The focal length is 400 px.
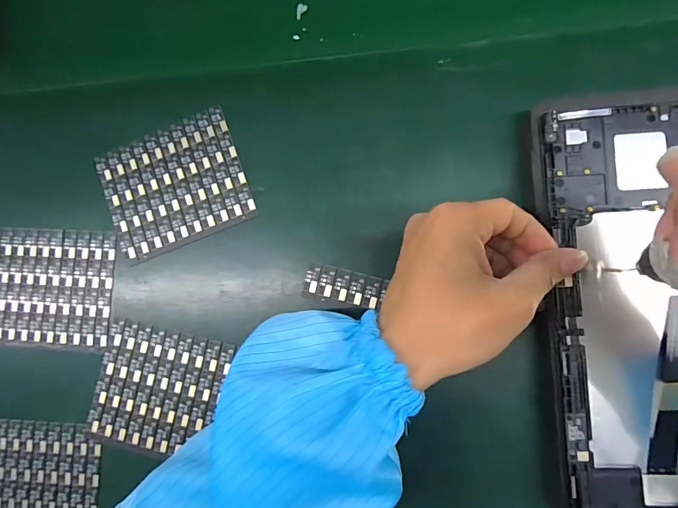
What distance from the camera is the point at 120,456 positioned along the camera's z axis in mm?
279

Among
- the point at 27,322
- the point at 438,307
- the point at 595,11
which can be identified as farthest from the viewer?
the point at 27,322

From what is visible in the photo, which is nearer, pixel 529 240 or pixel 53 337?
pixel 529 240

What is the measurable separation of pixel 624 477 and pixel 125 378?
0.312 meters

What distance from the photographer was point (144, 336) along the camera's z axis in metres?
0.284

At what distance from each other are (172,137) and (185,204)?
5.0 centimetres

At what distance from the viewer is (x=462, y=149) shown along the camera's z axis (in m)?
0.261

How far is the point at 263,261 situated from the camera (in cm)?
27.6

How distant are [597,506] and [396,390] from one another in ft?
0.455

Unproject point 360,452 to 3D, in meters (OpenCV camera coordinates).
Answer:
(0.009, 0.085, 0.172)

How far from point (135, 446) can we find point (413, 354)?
21.4 cm

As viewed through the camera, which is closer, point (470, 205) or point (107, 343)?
point (470, 205)

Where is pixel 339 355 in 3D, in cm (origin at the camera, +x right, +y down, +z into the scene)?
(0.0, 5.2, 20.3)

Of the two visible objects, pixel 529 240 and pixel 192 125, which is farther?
pixel 192 125

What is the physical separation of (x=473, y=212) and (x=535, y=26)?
0.566 ft

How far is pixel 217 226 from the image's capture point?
0.928 feet

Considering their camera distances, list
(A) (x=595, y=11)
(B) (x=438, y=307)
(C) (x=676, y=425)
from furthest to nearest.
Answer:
1. (A) (x=595, y=11)
2. (C) (x=676, y=425)
3. (B) (x=438, y=307)

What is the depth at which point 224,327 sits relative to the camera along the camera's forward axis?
0.275m

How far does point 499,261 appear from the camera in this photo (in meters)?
0.238

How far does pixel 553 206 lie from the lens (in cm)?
22.5

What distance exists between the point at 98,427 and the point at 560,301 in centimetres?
31.1

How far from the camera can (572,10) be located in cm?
27.8

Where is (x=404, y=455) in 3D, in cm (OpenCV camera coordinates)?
(4.4, 13.6, 26.8)
